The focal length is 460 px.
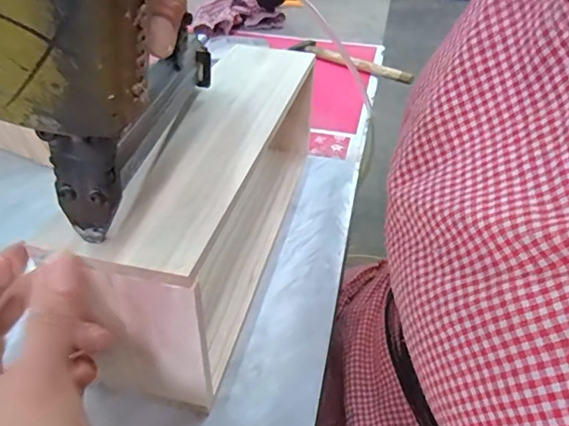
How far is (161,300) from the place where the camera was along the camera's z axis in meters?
0.239

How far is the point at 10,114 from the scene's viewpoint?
0.600 feet

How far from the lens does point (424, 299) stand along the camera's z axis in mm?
178

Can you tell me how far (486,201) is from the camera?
0.537ft

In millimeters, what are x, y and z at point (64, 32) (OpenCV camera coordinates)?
(-74, -61, 158)

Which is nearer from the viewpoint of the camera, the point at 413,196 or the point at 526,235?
the point at 526,235

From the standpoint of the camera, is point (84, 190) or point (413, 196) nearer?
point (413, 196)

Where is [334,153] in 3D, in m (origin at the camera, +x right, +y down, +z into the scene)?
(0.064, -0.075, 0.586)

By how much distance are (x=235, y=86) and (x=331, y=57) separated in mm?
476

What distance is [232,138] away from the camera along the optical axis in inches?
13.28

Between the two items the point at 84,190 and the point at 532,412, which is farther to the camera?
the point at 84,190

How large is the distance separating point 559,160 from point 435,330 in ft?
0.238

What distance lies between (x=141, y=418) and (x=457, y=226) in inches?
9.26

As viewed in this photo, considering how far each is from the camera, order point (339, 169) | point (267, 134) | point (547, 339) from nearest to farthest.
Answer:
point (547, 339) < point (267, 134) < point (339, 169)

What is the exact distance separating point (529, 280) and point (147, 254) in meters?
0.173

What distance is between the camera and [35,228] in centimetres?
44.3

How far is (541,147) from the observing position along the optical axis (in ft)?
0.518

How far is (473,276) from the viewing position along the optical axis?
16.0cm

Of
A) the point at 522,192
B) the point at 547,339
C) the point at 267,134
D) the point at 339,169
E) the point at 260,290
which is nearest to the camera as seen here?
the point at 547,339

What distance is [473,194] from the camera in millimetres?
171

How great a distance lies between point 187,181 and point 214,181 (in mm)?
17

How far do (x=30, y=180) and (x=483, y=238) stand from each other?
47.6cm

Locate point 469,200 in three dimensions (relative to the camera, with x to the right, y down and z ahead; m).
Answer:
(0.069, -0.004, 0.170)
